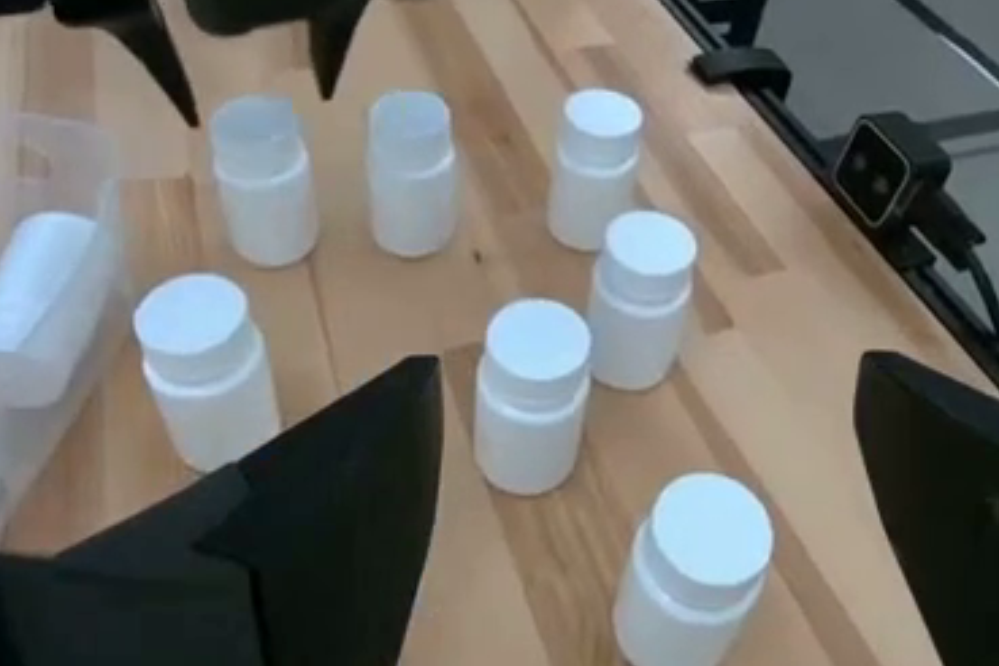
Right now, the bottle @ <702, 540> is 15.6 centimeters from the gripper tips.
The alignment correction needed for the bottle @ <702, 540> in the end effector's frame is 2.4 centimeters to the right and 10.9 centimeters down.
